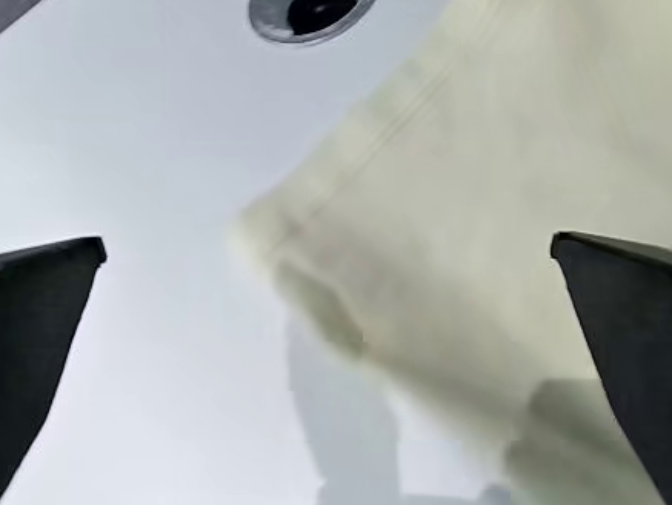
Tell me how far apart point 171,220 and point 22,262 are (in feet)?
0.38

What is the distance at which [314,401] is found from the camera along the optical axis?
0.475 ft

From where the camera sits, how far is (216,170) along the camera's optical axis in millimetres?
200

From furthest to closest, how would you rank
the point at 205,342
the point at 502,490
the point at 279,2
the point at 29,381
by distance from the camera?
1. the point at 279,2
2. the point at 205,342
3. the point at 502,490
4. the point at 29,381

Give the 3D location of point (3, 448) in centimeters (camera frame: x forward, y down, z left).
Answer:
(7.6, 3.0, 5.1)

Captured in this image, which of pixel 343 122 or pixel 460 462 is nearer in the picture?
pixel 460 462

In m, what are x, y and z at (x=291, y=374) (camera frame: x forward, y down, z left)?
(0.151, 0.039, 0.014)

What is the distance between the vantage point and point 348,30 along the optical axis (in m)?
0.21

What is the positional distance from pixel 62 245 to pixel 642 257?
0.10 m

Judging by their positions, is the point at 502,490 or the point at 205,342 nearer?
the point at 502,490

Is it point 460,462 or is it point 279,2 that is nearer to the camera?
point 460,462

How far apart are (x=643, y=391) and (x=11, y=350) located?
10.1 cm

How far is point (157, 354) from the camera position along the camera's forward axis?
17.1cm

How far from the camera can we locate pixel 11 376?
0.08 m

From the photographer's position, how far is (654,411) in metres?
0.07

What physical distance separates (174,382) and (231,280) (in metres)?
0.04

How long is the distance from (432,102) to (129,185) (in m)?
0.14

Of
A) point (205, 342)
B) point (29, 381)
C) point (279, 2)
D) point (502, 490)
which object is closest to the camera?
point (29, 381)

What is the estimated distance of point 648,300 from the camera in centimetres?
7.0

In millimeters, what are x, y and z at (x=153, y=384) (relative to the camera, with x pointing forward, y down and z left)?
(167, 45, 63)

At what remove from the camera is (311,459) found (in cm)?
13.8

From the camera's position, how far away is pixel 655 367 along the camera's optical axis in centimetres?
6.8

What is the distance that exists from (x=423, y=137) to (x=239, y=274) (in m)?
0.09
